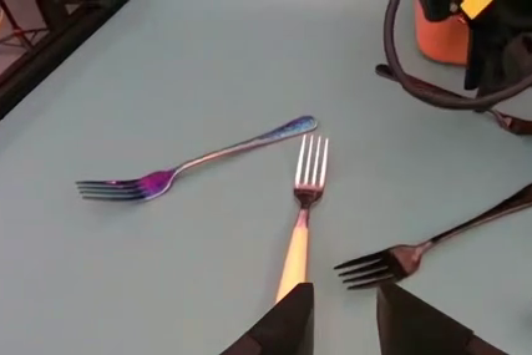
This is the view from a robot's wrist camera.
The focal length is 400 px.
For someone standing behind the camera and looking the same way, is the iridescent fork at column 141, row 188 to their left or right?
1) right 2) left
2)
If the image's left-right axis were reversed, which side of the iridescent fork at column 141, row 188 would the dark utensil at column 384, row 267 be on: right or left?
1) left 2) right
1)
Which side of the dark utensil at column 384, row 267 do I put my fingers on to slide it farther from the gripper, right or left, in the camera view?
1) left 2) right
1)
